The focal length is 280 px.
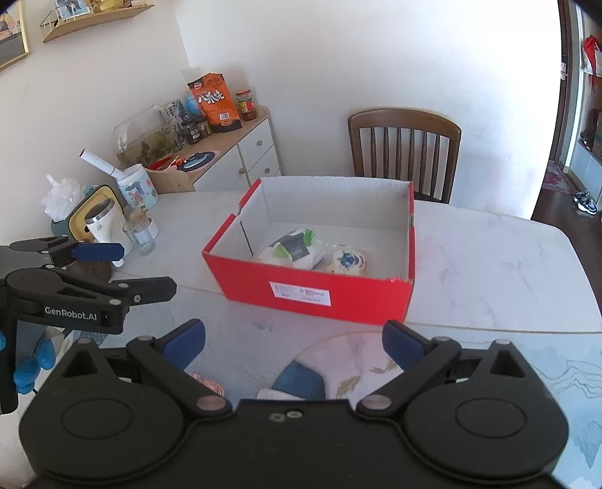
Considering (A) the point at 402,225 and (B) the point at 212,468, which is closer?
(B) the point at 212,468

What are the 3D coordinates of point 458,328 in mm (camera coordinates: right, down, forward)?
(201, 94, 321)

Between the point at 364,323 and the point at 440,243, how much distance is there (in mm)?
198

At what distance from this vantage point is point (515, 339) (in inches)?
11.09

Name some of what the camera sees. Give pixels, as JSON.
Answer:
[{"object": "red cardboard box", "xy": [312, 292]}]

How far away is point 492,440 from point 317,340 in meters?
0.309

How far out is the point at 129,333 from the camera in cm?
39.3

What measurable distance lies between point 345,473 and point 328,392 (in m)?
0.284

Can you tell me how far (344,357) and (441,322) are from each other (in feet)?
0.449

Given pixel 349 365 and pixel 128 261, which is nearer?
pixel 349 365

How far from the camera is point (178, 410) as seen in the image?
50 millimetres

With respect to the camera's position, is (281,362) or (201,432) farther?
(281,362)

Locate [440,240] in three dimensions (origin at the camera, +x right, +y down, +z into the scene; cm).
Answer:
(22.2, -2.6, 42.6)

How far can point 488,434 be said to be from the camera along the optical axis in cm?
3.9

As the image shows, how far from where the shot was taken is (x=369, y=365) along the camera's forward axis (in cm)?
30.7

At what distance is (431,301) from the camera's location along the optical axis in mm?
353

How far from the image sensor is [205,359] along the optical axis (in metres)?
0.355

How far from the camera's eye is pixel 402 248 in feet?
1.416
